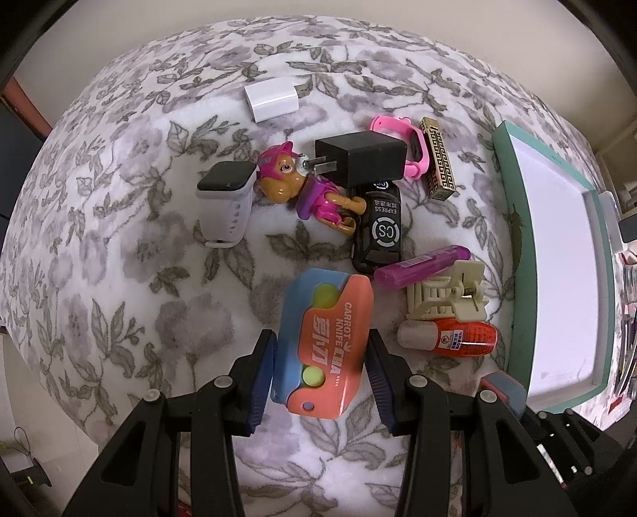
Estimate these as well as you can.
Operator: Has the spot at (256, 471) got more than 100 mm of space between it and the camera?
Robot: yes
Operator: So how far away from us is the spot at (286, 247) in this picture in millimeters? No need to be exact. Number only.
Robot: 168
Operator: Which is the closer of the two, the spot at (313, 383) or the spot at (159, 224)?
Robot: spot at (313, 383)
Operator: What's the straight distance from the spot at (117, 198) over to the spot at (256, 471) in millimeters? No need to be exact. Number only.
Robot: 273
